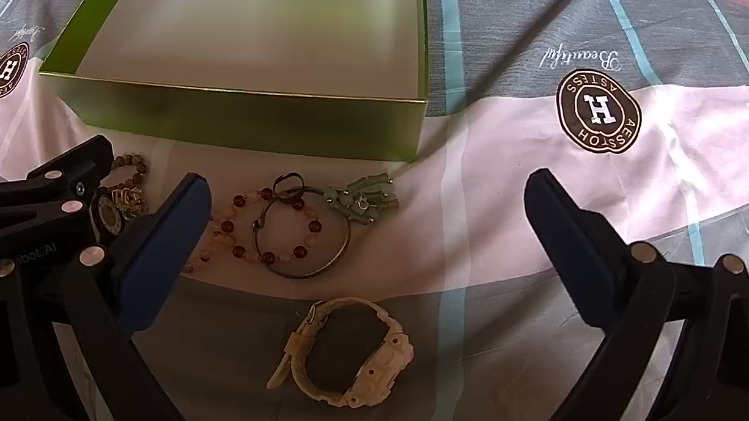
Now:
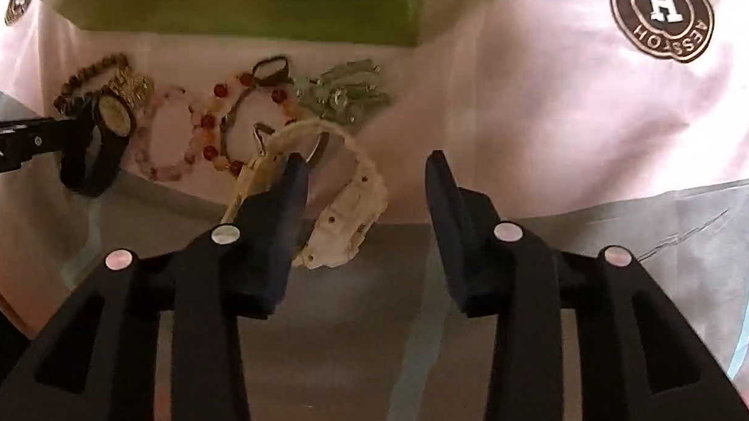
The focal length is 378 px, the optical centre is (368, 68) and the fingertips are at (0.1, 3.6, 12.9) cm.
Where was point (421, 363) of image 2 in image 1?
[447, 404]
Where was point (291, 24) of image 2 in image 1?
[306, 142]
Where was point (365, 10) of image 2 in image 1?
[377, 135]
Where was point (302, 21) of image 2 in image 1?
[317, 141]
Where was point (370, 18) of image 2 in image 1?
[381, 141]
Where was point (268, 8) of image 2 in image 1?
[286, 129]
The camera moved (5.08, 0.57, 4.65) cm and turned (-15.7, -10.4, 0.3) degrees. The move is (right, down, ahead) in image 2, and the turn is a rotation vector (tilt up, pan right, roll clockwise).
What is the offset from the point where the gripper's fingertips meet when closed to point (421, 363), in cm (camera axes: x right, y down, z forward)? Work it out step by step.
In image 1: (447, 404)
Lens distortion: too large to triangulate
Depth ≈ 13.2 cm
Right of the camera ≈ 2.4 cm
Down from the camera ≈ 13.5 cm
From the fingertips = (right, down, depth) − fingertips = (2.4, 13.5, 13.2) − (0.1, 3.6, 12.9) = (2.3, 9.9, 0.3) cm
Is that point where the fingertips would close? no
